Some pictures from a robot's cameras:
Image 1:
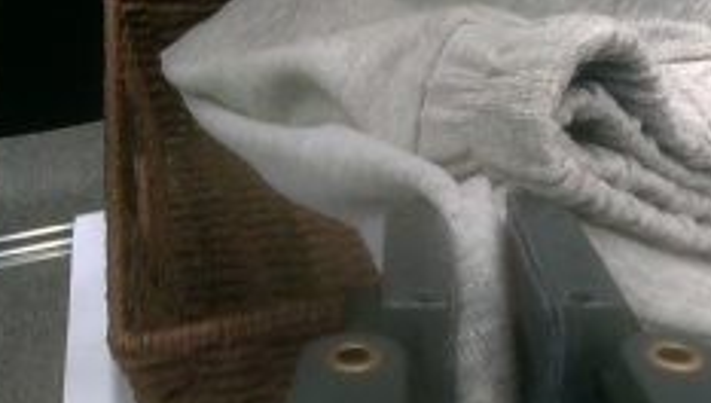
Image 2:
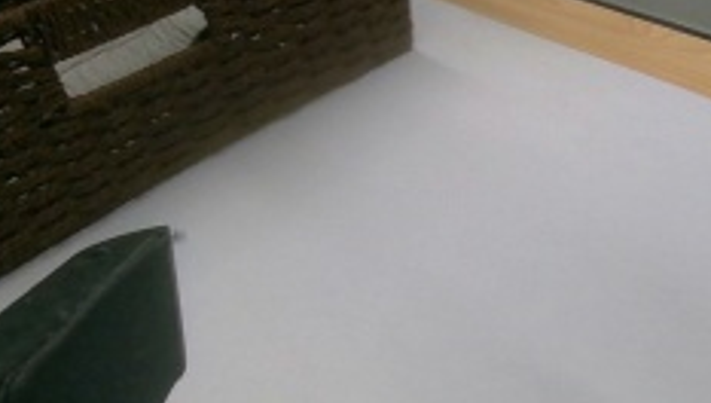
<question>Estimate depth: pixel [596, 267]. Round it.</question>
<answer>30 cm</answer>
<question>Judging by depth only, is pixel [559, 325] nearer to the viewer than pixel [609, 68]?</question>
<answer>yes</answer>
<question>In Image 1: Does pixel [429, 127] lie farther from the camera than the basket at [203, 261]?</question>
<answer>no</answer>
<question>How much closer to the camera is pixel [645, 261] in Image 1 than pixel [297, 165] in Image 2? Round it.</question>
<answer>28 cm</answer>
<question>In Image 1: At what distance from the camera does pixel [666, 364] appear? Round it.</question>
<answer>6 cm</answer>
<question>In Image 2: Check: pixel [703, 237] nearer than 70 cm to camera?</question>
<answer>yes</answer>
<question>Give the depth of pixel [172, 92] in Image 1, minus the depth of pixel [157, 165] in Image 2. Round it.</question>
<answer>6 cm</answer>
